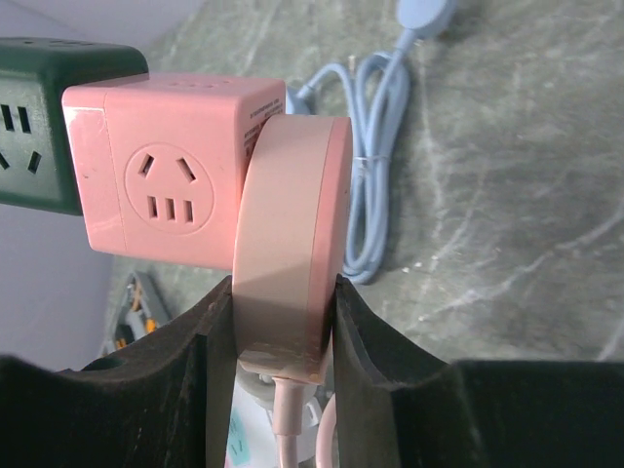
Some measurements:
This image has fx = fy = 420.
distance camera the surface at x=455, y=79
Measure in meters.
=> Around 0.294 meters
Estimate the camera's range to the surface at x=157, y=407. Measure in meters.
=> Around 0.062 meters
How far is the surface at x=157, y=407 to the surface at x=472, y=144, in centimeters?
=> Around 26.7 centimeters
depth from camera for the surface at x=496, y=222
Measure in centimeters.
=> Around 26.3 centimeters
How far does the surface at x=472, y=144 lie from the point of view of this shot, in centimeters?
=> Around 28.1 centimeters
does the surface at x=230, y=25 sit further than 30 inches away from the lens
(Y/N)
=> N
